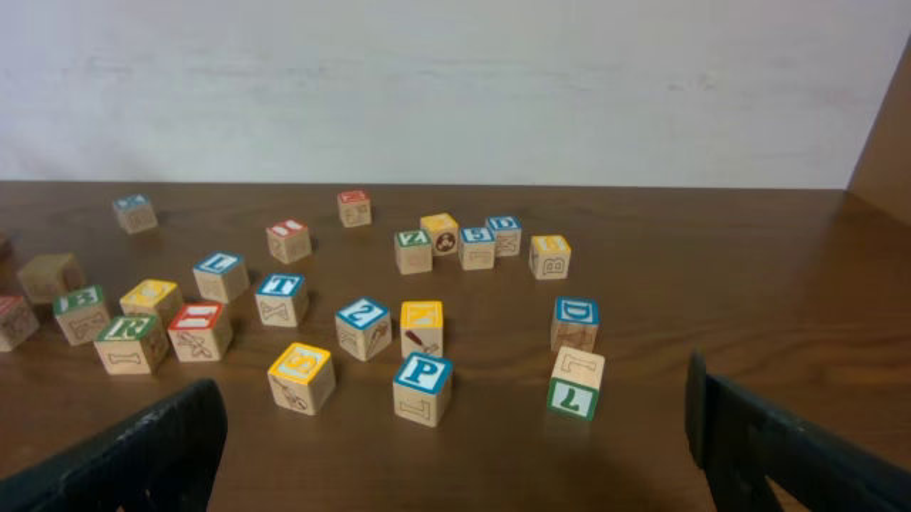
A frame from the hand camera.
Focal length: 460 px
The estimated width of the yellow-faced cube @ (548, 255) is four centimetres.
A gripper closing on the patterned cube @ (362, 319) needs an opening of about four centimetres.
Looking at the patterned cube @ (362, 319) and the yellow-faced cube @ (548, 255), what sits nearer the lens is the patterned cube.
